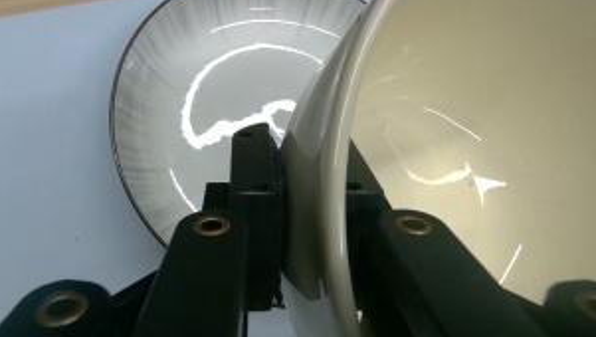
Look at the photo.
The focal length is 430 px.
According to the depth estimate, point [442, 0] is 12 centimeters from the camera.
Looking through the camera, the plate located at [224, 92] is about 23 centimeters away.
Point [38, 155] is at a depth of 20 centimeters.
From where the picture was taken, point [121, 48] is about 23 centimeters away.
